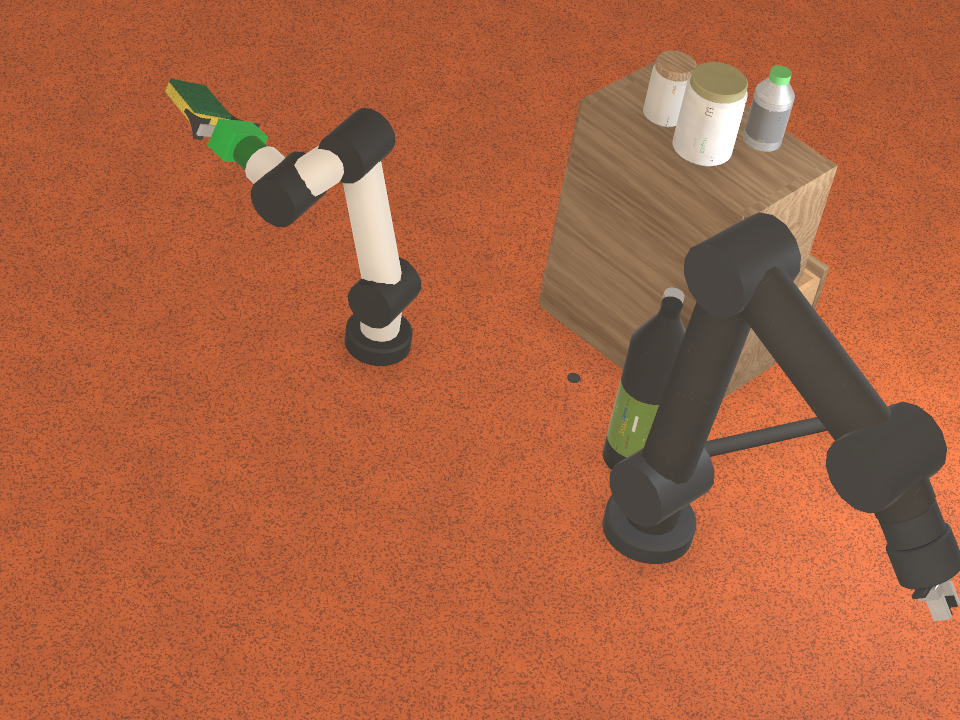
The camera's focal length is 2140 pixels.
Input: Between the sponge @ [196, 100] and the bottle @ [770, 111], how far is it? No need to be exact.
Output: 0.8 m
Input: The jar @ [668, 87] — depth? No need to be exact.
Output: 3.0 m
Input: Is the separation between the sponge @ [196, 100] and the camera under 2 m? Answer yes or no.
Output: no
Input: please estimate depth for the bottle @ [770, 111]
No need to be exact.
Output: 3.0 m
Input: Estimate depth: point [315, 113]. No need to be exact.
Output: 3.7 m
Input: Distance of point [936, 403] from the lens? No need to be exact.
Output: 3.4 m
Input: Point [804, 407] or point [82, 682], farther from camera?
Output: point [804, 407]
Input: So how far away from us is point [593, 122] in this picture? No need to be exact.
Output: 3.1 m
